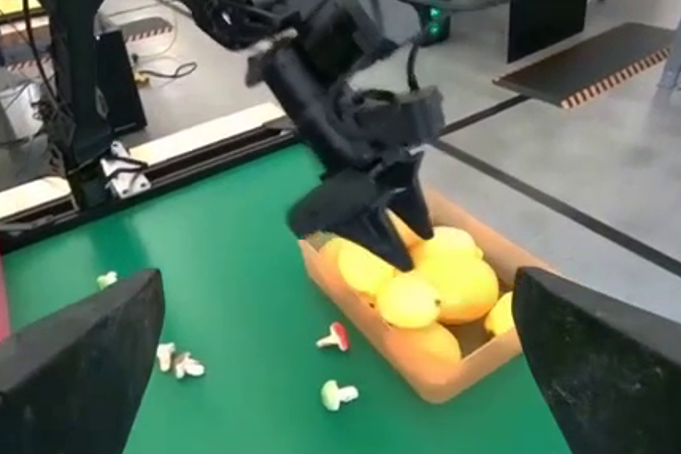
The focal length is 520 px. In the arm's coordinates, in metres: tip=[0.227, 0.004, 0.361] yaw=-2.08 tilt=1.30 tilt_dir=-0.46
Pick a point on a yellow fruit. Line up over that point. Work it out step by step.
Yellow fruit: pixel (408, 296)
Spot straight below the gripper: below the image
Error right in the image ≈ 0.057 m
Error up in the image ≈ 0.271 m
Image right, in the arm's axes = (cos(yaw), sin(yaw)) = (cos(-2.08), sin(-2.08)) = (-0.487, -0.873)
Image up, in the arm's axes = (-sin(yaw), cos(yaw)) = (0.873, -0.487)
Move = error right · image right + error up · image up = 0.057 · (-0.487, -0.873) + 0.271 · (0.873, -0.487) = (0.209, -0.182) m
New position = tip + move = (0.227, 0.004) + (0.209, -0.182) = (0.436, -0.178) m
Distance to move = √(0.209² + (-0.182)²) = 0.277 m
Lined up to begin with (within 0.02 m)? 0.277 ≥ 0.02, so no
